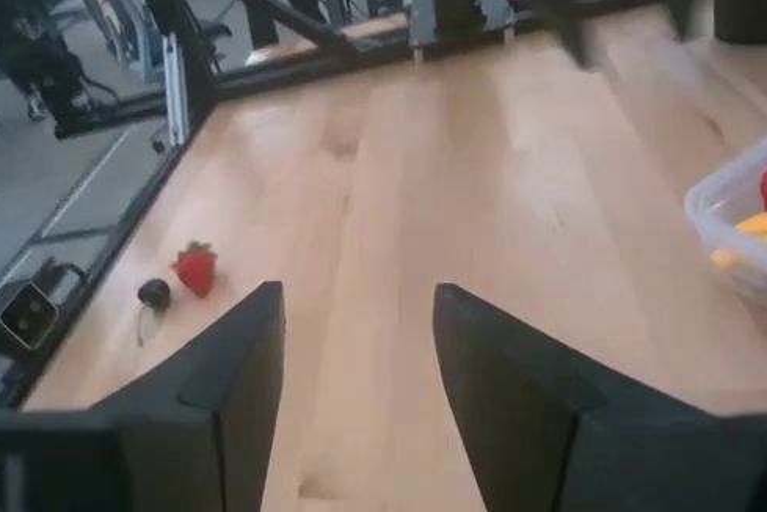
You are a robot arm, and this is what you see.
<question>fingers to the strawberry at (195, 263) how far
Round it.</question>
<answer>0.32 metres in a straight line.</answer>
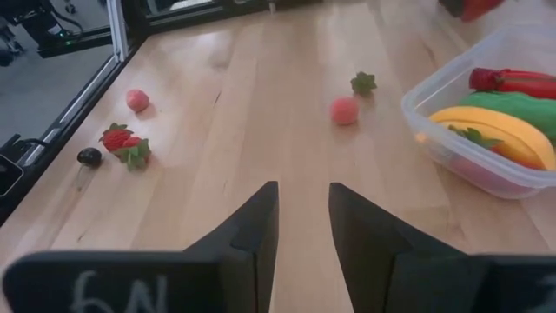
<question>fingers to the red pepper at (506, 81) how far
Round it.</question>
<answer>0.26 metres in a straight line.</answer>
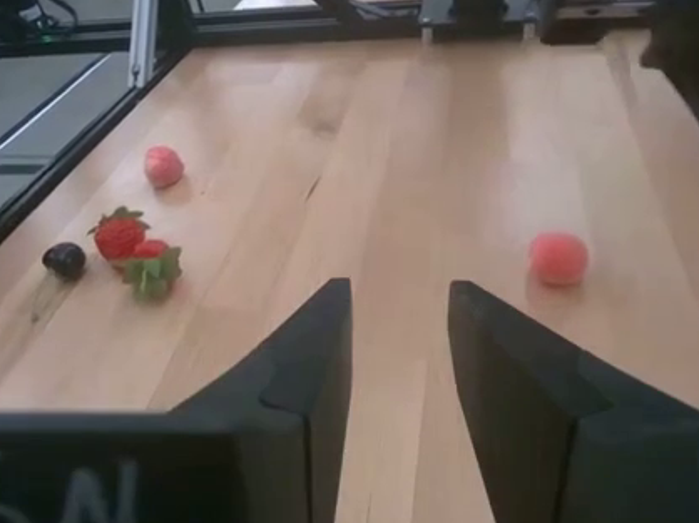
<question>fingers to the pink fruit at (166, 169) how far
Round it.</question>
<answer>0.37 metres in a straight line.</answer>
